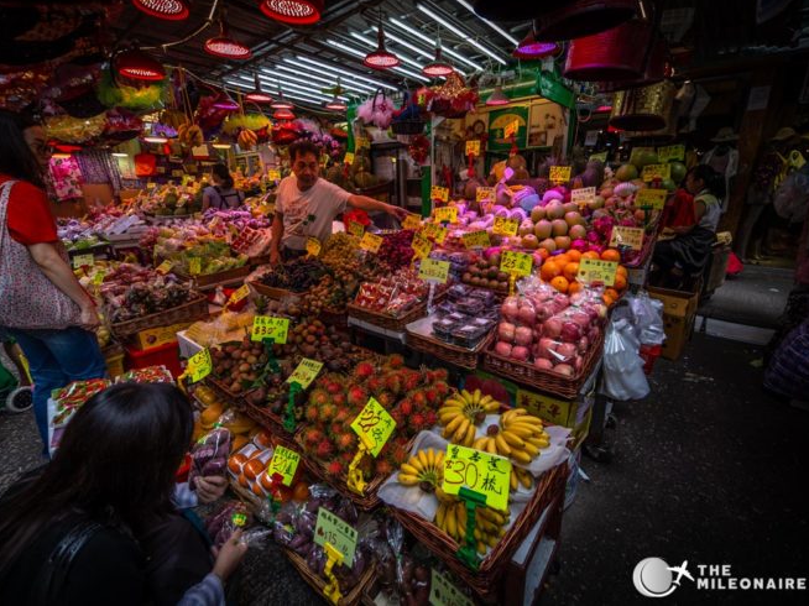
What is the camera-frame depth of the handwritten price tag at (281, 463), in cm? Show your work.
Edges: (289, 448), (277, 484)
Physical span across the line of sight ≈ 19.7 cm
Apparent span = √((289 - 277)² + (484 - 448)²) = 38 px
Focal length ≈ 360 px
Distance from the camera = focal length × physical span / apparent span = 360 × 19.7 / 38 = 186.6 cm
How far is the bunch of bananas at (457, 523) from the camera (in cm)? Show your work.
Edges: (434, 517), (504, 535)
Physical span across the line of sight ≈ 26.3 cm
Apparent span = √((504 - 434)² + (535 - 517)²) = 72 px
Distance from the camera = focal length × physical span / apparent span = 360 × 26.3 / 72 = 131.5 cm
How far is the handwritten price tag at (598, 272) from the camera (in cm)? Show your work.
Edges: (577, 272), (617, 272)
Physical span across the line of sight ≈ 25.2 cm
Apparent span = 617 - 577 = 40 px
Distance from the camera = focal length × physical span / apparent span = 360 × 25.2 / 40 = 226.8 cm
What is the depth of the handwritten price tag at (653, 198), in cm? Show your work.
Edges: (635, 196), (666, 200)
Physical span across the line of sight ≈ 23.8 cm
Apparent span = √((666 - 635)² + (200 - 196)²) = 31 px
Distance from the camera = focal length × physical span / apparent span = 360 × 23.8 / 31 = 276.4 cm
